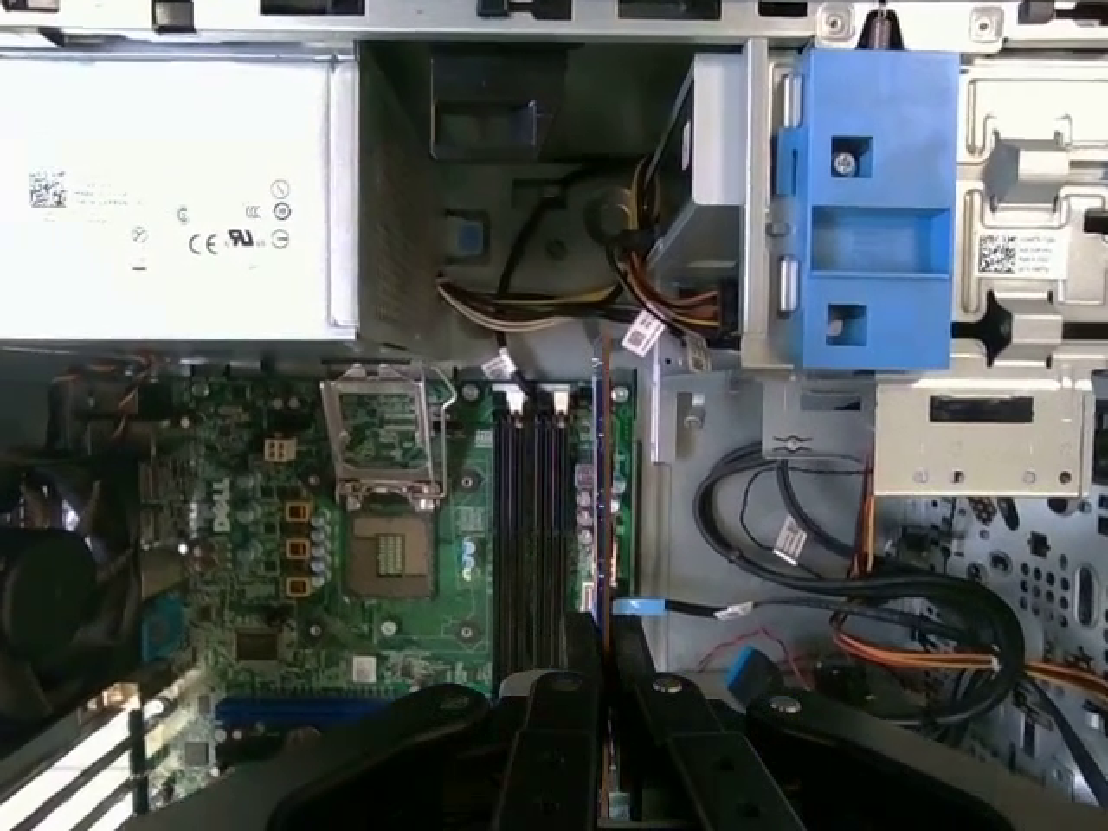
Edge to edge, how wide is the blue drive bracket seen at <868, 163>?
A) 14 mm
B) 43 mm
C) 8 mm
D) 24 mm
B

Estimate how far from the lens the blue drive bracket seen at <868, 163> is.
A) 1796 mm
B) 384 mm
C) 177 mm
D) 830 mm
C

longest dimension the blue drive bracket seen at <868, 163>
A) 82 mm
B) 163 mm
C) 323 mm
D) 41 mm
A

